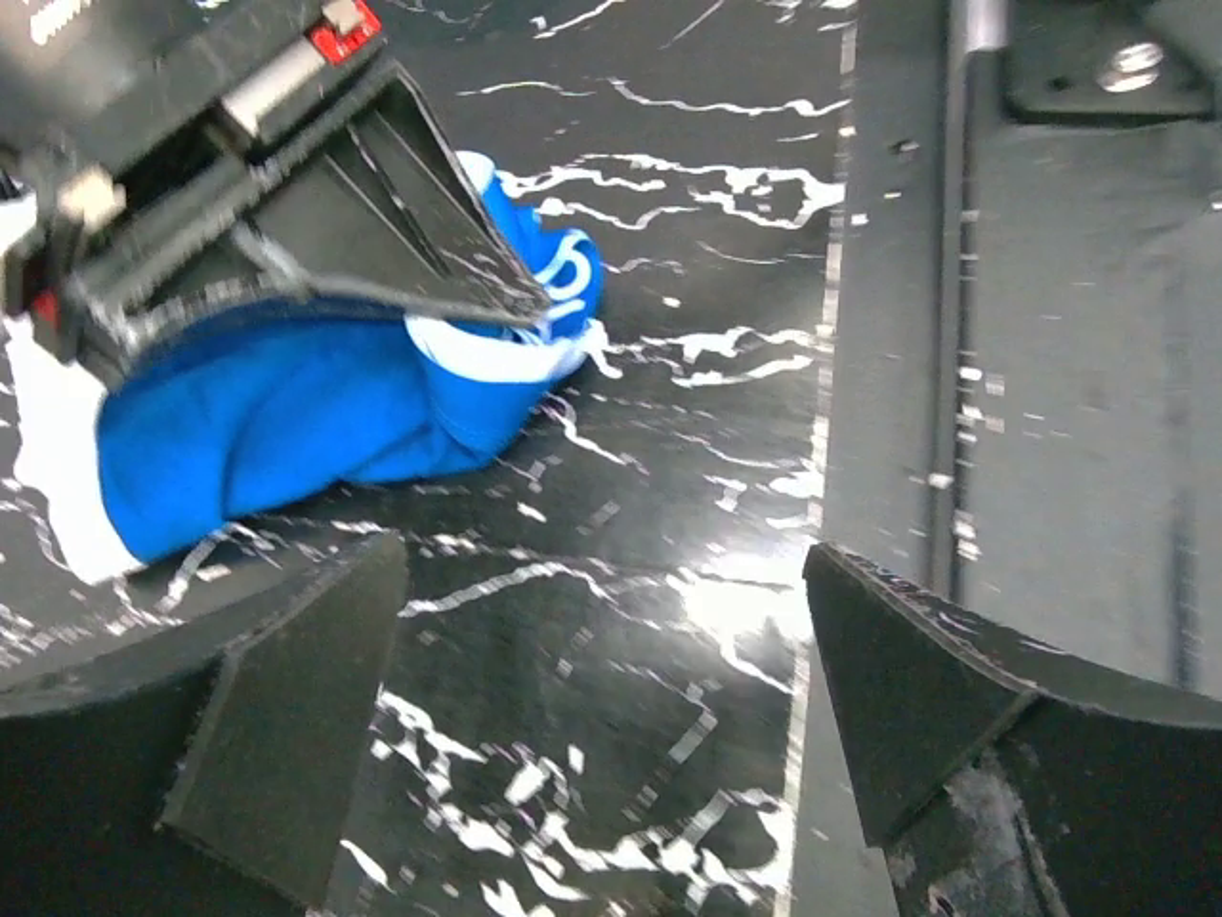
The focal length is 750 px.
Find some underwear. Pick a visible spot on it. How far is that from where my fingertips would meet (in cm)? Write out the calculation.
Where the fingertips would meet: pixel (604, 562), depth ≈ 14.9 cm
Underwear: pixel (323, 411), depth ≈ 23.3 cm
Forward = object depth − fingertip depth = 23.3 − 14.9 = 8.4 cm
Right of the fingertips ≈ -8.9 cm
Down from the fingertips ≈ -3.6 cm
Total distance = √(forward² + right² + down²) = √(8.4² + (-8.9)² + (-3.6)²) = 12.8 cm
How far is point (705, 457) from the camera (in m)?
0.241
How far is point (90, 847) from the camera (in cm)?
6.4
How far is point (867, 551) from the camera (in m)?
0.240
